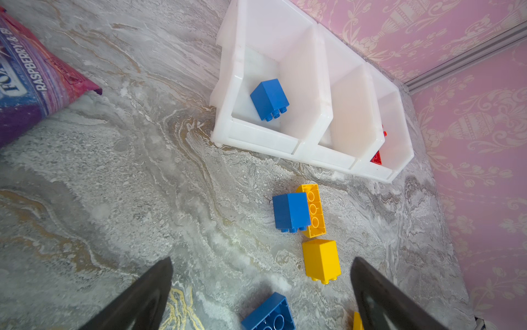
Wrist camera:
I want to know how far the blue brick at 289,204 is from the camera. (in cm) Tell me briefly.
Somewhere near 21.9 cm.

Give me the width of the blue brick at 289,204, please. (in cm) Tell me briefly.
Best guess: 4.3 cm.

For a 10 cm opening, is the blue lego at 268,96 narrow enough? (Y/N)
Y

